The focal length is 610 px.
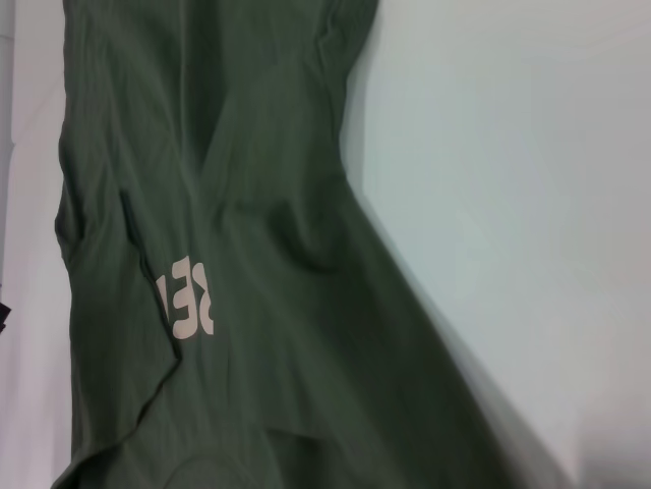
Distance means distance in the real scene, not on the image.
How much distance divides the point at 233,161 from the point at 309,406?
0.522ft

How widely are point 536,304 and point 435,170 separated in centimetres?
7.2

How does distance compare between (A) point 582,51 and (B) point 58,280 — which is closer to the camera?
(A) point 582,51

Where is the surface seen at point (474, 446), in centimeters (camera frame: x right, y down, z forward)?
(5.2, 7.2, 22.6)

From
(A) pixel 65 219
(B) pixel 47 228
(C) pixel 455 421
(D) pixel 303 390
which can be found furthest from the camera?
(B) pixel 47 228

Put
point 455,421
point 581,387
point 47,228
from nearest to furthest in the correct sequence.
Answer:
point 581,387, point 455,421, point 47,228

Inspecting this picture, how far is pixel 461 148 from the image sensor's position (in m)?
0.249

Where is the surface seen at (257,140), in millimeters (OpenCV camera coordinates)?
(-42, -61, 353)

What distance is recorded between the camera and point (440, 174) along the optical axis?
256 mm

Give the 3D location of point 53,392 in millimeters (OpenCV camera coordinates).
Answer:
(-285, 149, 639)

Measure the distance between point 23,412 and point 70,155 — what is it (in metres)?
0.309

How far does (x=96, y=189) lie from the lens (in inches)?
22.73

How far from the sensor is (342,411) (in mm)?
260

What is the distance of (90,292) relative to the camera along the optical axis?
0.538 meters

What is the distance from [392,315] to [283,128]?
13.0 cm

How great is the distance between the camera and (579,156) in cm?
21.0

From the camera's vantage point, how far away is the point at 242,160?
1.182ft

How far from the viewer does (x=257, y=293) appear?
1.061 feet

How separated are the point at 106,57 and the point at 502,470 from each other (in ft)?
1.719

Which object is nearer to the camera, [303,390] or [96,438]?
[303,390]

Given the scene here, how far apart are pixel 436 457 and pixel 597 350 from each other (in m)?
0.070

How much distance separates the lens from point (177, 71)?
44.8 centimetres

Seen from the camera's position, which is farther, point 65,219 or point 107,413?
point 65,219
